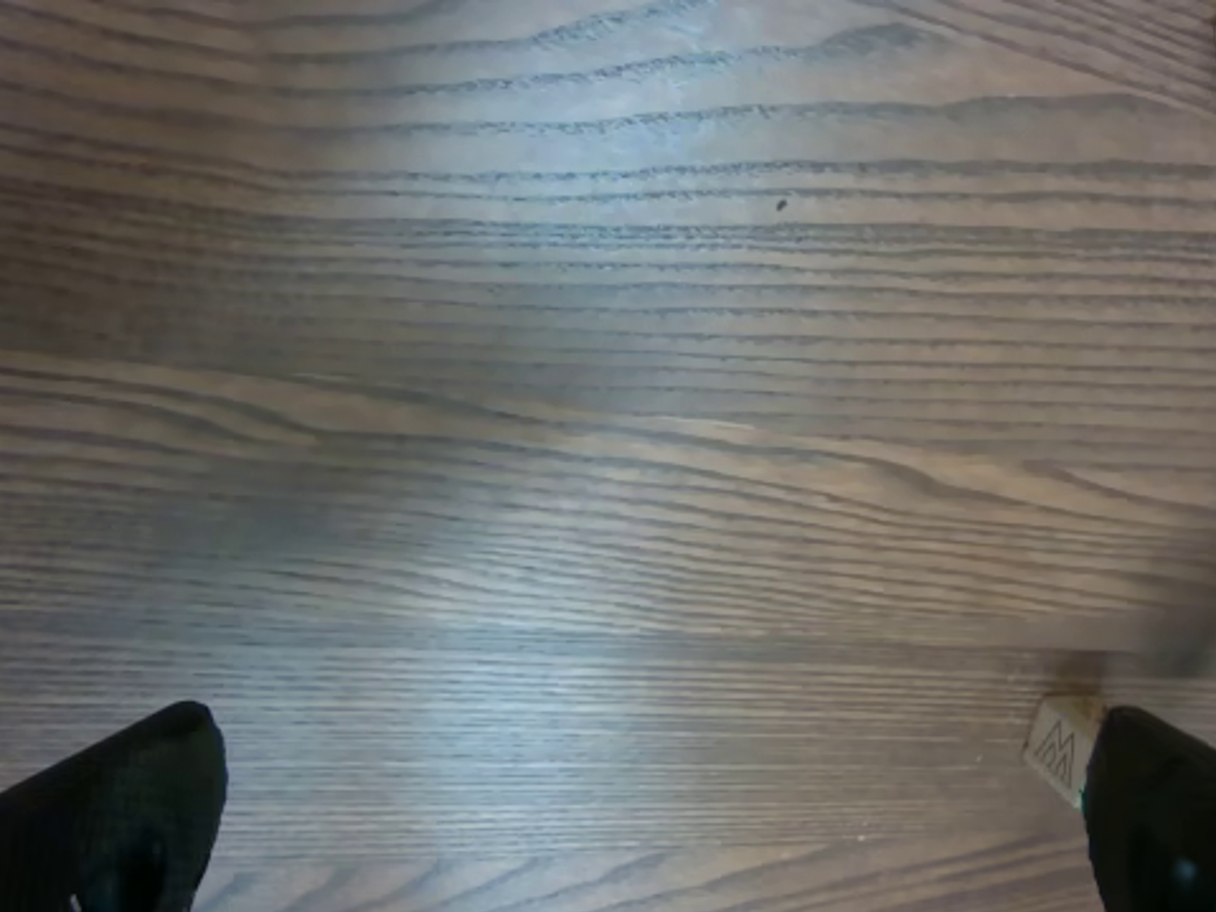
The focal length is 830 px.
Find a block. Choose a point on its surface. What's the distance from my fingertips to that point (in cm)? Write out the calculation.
Where the fingertips would meet: pixel (634, 752), depth ≈ 9.5 cm
Block: pixel (1064, 725), depth ≈ 31.8 cm
Ahead = object depth - fingertip depth = 31.8 - 9.5 = 22.3 cm
Right of the fingertips ≈ 16.5 cm
Down from the fingertips ≈ 6.9 cm
Total distance = √(ahead² + right² + down²) = √(22.3² + 16.5² + 6.9²) = 28.6 cm
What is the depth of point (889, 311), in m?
0.253
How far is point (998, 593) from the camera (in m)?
0.303
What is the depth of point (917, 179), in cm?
24.1
